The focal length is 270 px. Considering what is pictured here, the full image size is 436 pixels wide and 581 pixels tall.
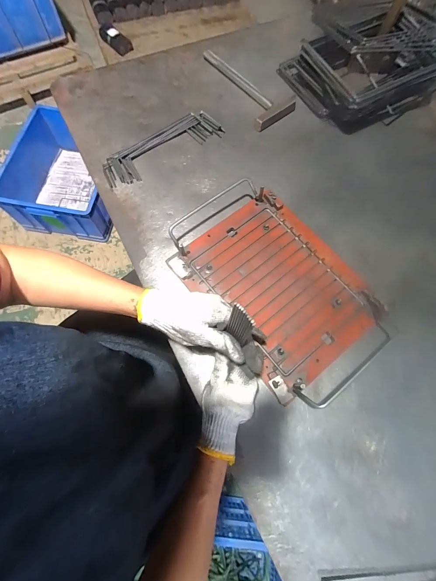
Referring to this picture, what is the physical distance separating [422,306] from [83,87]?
0.829m

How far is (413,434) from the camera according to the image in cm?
40.4

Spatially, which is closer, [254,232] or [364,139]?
[254,232]

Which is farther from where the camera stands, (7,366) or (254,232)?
(254,232)

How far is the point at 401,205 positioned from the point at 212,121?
423mm

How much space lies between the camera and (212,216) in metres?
0.516

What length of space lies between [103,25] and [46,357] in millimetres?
2229

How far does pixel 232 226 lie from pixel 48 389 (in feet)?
1.235

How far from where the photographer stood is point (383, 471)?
0.388 meters

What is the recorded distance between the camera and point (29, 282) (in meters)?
0.326

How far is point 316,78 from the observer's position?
0.577m

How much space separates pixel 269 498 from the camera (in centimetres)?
37.7

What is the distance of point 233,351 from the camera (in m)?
0.318

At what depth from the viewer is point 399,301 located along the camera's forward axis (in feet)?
1.544

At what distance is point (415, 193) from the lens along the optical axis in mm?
552

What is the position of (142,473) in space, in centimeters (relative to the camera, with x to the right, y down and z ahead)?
(-7.4, 17.9, 26.6)

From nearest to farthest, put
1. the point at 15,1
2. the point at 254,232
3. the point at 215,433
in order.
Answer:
the point at 215,433 → the point at 254,232 → the point at 15,1

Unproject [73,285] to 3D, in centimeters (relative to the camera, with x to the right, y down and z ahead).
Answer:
(-17.8, -0.6, 33.6)

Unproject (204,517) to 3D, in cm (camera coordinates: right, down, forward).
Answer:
(-1.5, 25.1, 30.1)

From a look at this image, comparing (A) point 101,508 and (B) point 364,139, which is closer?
(A) point 101,508

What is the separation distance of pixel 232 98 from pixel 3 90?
5.124 feet

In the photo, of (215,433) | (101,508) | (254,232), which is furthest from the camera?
(254,232)

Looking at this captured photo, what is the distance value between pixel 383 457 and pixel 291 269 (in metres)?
0.309
